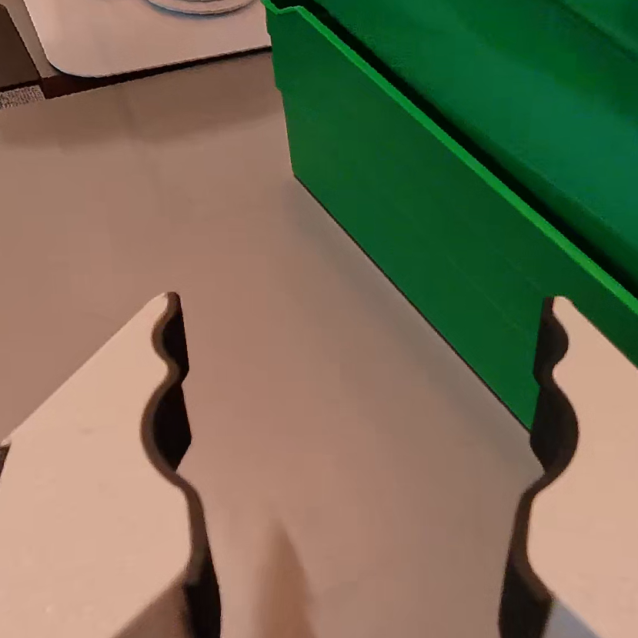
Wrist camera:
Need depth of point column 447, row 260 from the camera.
24.2 cm
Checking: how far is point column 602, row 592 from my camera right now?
6.5 cm
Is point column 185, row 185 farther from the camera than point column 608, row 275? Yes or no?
yes
